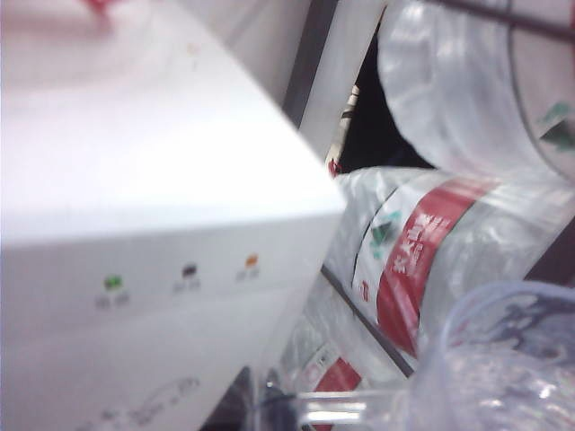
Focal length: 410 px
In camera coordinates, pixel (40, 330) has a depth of 123 millimeters.
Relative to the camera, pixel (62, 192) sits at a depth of 114 millimeters.
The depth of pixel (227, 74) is 213 millimeters.
